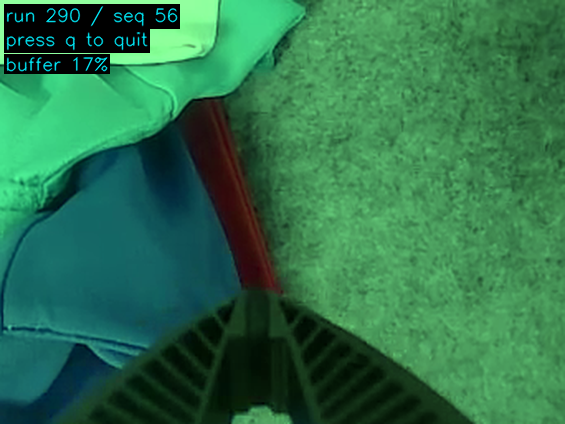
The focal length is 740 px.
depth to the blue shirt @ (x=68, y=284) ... 7.5 in
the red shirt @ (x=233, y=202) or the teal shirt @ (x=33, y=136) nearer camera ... the teal shirt
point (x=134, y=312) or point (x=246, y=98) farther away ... point (x=246, y=98)
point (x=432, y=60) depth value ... 9.7 in
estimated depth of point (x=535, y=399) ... 9.6 in
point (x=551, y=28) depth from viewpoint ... 9.4 in
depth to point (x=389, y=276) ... 9.9 in
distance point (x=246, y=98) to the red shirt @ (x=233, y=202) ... 1.4 in
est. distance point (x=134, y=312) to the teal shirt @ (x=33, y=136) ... 2.2 in
